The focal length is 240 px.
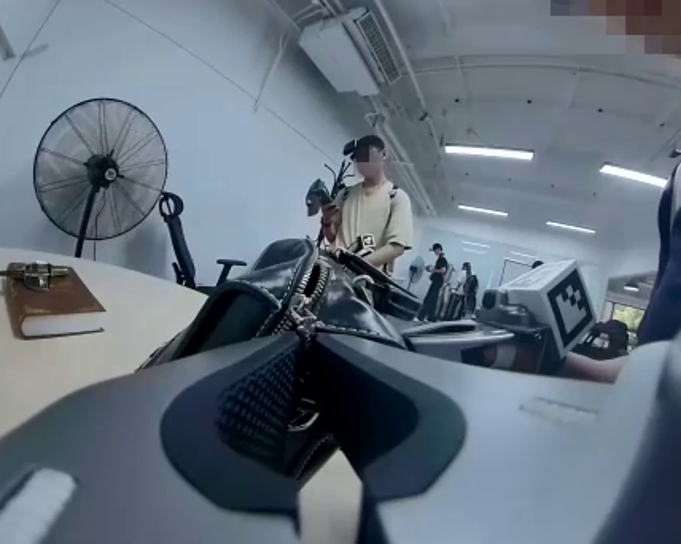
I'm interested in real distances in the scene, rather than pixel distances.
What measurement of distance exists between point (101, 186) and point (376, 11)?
8.936 ft

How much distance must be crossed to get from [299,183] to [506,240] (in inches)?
174.57

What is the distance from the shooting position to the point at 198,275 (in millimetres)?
1902

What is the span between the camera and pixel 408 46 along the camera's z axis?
191.8cm

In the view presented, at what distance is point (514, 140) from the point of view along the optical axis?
328.0 centimetres

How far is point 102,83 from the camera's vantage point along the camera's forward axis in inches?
28.73

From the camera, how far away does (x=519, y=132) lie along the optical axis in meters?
3.051

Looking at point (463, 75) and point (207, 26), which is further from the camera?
point (463, 75)

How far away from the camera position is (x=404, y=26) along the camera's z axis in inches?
65.12

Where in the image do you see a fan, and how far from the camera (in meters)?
(101, 169), 0.774 meters

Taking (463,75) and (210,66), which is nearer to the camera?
(210,66)

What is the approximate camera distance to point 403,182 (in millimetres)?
4657

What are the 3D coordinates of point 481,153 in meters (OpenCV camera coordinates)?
(1.964, -1.495, 2.810)

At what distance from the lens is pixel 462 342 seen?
18.2 centimetres

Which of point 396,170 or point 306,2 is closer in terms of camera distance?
point 306,2

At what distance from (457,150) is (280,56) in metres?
2.572

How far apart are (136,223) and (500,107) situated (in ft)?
14.512

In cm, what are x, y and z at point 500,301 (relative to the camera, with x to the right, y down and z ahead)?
(16.1, 3.5, 23.0)
